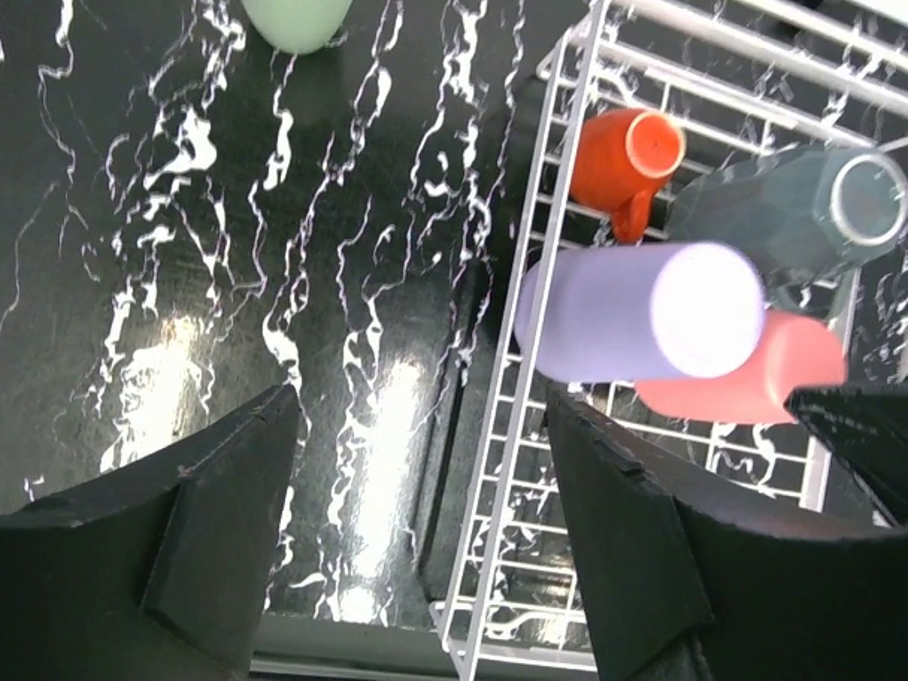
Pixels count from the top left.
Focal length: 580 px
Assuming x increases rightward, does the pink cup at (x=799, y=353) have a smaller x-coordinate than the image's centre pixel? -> no
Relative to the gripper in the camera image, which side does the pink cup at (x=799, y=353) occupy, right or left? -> right
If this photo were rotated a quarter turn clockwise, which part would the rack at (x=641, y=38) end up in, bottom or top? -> bottom
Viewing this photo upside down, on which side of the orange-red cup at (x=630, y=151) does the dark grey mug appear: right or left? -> left
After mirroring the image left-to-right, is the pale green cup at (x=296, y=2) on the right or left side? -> right
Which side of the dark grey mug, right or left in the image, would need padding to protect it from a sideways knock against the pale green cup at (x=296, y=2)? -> left
